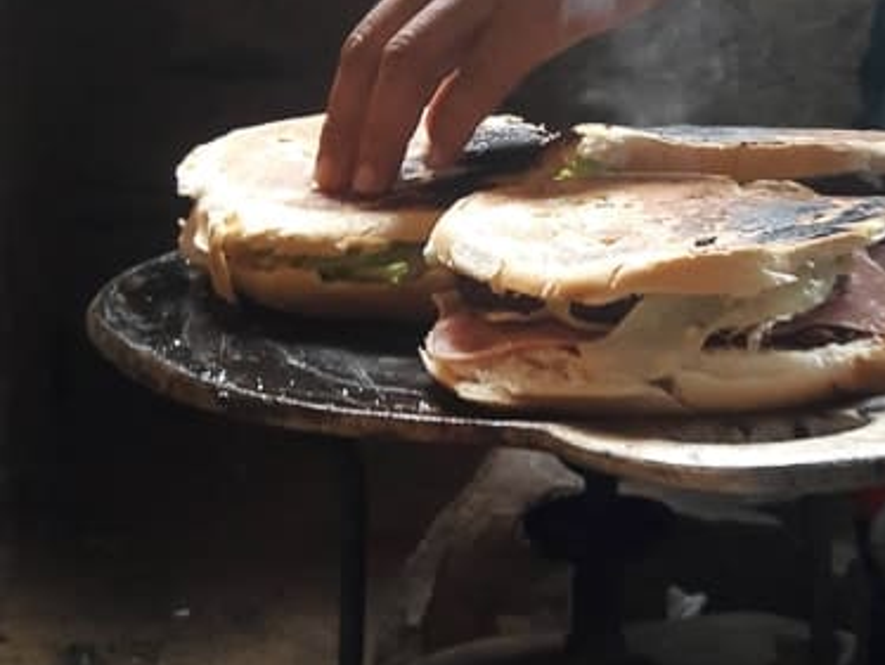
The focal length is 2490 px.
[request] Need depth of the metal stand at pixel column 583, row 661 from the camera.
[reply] 108.4cm
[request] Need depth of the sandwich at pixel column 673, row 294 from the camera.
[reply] 90.1cm
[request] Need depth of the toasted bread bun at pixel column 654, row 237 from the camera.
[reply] 95.3cm
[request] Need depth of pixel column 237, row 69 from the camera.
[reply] 164.6cm
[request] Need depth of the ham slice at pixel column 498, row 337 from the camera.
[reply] 91.6cm
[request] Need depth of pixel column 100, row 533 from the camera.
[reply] 159.7cm
